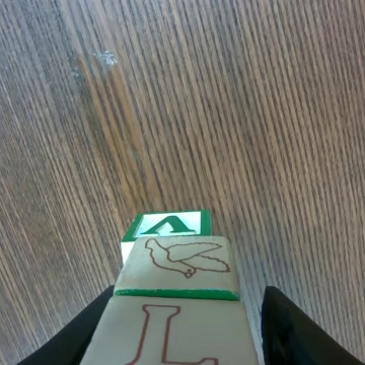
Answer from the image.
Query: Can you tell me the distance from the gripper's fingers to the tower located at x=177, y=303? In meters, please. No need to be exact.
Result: Around 0.02 m to the tower located at x=177, y=303.
